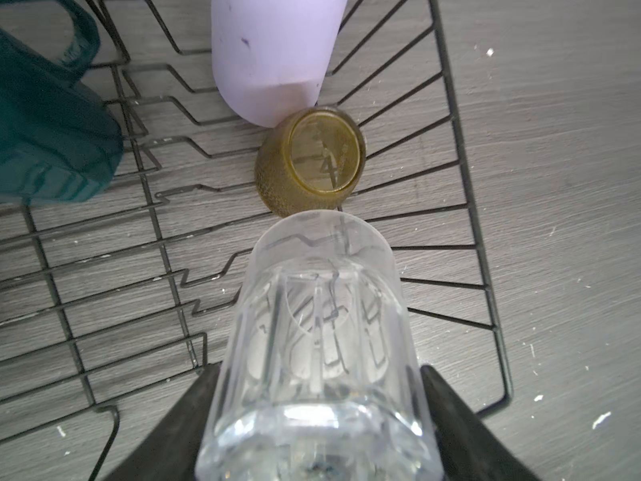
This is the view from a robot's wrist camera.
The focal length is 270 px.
farther from camera (pixel x=91, y=118 vs pixel x=18, y=193) - pixel x=91, y=118
pixel x=412, y=193 camera depth - 11.0 inches
pixel x=22, y=124-pixel x=136, y=310 closer to camera - pixel x=22, y=124
range delta pixel x=585, y=316 minus pixel x=188, y=268 - 5.2 inches
